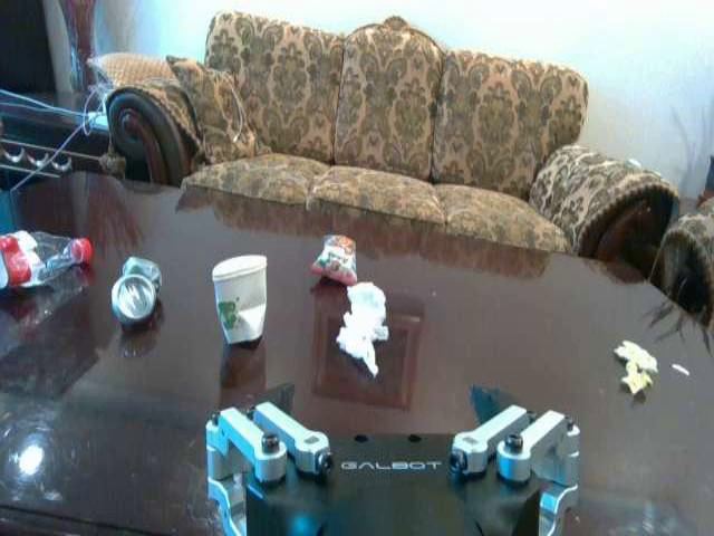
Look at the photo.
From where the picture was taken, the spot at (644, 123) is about 209 centimetres away.
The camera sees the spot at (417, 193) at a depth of 158 centimetres.
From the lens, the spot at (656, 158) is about 213 centimetres away.
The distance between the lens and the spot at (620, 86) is 205 centimetres.
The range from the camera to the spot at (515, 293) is 77 centimetres.
